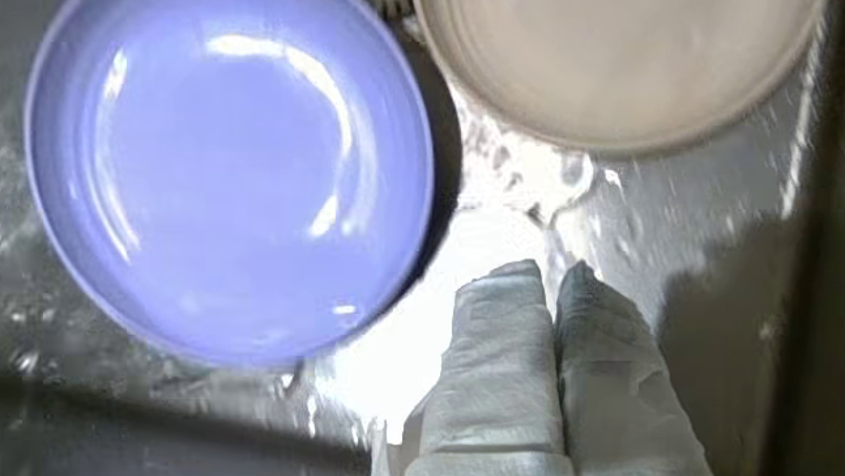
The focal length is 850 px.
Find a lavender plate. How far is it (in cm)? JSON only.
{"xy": [229, 151], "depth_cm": 40.4}
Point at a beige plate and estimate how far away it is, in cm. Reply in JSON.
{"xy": [618, 4], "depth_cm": 42.0}
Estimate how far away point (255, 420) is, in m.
0.44
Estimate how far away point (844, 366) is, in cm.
32.4
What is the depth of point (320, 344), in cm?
40.4
